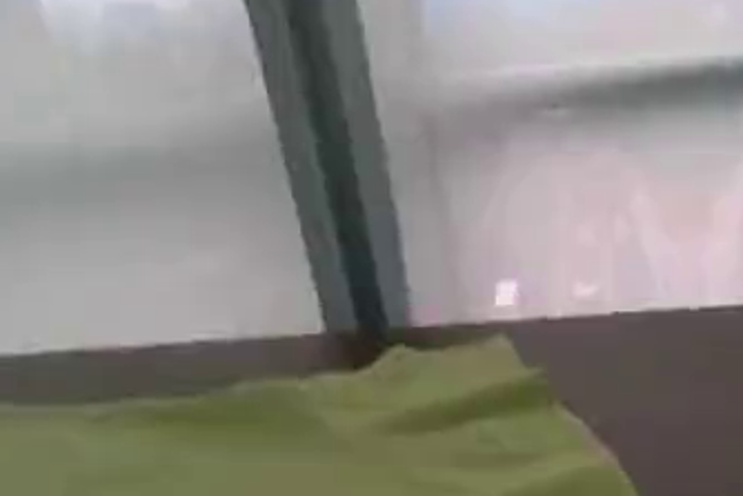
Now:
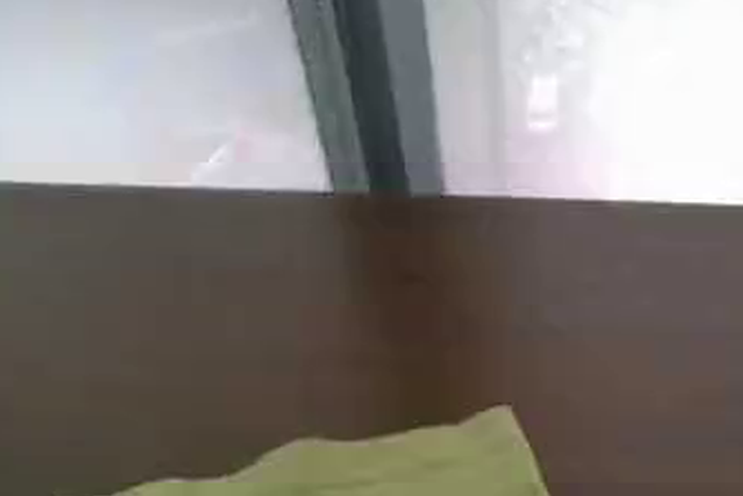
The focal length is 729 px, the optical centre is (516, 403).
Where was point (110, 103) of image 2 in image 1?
[166, 269]
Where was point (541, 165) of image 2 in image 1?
[484, 304]
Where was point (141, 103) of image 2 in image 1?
[190, 268]
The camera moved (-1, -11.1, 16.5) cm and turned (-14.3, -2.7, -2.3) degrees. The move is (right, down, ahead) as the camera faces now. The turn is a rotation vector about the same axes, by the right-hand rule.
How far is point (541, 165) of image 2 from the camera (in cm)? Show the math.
Same point in image 1: (484, 304)
Lens distortion: small
Without the rotation = (484, 304) rotated by (14.3, 2.7, 2.3) degrees = (526, 108)
Parallax in y = 108 - 165 = -57 px
Pixels from centre = 108 - 403 = -295 px
Depth = (focal length · move down - pixels from centre · move ahead) / parallax = (729 · (-11.1) - (-295) · 16.5) / (-57) = (-8091.9 - (-4867.5)) / (-57) = -3224.4 / (-57) = 56.6 cm
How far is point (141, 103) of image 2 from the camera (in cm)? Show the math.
Same point in image 1: (190, 268)
Lens distortion: small
Without the rotation = (190, 268) rotated by (14.3, 2.7, 2.3) degrees = (215, 58)
Parallax in x = 215 - 141 = 74 px
Pixels from centre = 215 - 516 = -301 px
Depth = (focal length · move right - pixels from centre · move ahead) / parallax = (729 · (-1) - (-301) · 16.5) / 74 = (-729 - (-4966.5)) / 74 = 4237.5 / 74 = 57.3 cm
